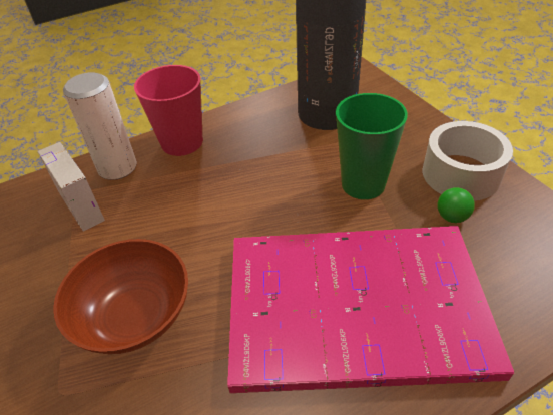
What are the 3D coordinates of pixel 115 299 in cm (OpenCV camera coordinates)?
(-17.0, 9.7, 50.1)

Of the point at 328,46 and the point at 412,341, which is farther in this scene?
the point at 328,46

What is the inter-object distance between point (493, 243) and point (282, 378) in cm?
28.5

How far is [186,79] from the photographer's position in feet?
2.138

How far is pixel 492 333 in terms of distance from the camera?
0.440 metres

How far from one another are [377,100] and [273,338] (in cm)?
29.6

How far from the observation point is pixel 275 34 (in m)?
2.612

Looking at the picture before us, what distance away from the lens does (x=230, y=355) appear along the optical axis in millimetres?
437

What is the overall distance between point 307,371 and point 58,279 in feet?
0.975

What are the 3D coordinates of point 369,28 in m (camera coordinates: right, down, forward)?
(0.503, -0.971, 2.605)

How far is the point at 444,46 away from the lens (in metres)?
2.429

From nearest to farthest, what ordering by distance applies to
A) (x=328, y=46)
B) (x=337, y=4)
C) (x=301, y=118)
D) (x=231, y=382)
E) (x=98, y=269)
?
1. (x=231, y=382)
2. (x=98, y=269)
3. (x=337, y=4)
4. (x=328, y=46)
5. (x=301, y=118)

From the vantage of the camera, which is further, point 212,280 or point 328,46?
point 328,46

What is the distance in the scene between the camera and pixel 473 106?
206.2 centimetres

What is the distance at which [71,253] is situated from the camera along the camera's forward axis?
553 mm

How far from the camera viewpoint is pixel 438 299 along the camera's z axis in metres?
0.468

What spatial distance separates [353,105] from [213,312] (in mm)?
283
